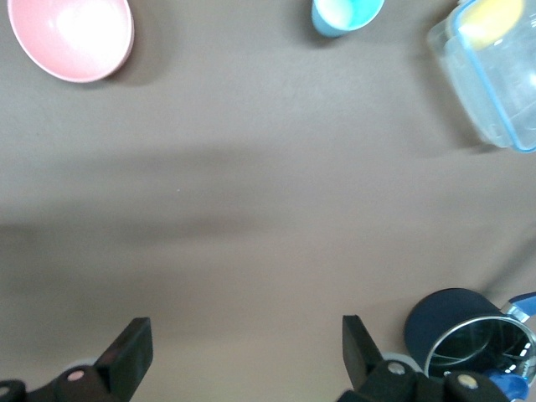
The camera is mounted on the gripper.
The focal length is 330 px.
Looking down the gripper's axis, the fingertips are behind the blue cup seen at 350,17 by 27.3 centimeters.
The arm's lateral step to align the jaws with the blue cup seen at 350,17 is 11.5 centimeters to the right.
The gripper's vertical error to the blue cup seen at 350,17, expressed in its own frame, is 26.3 centimeters up.
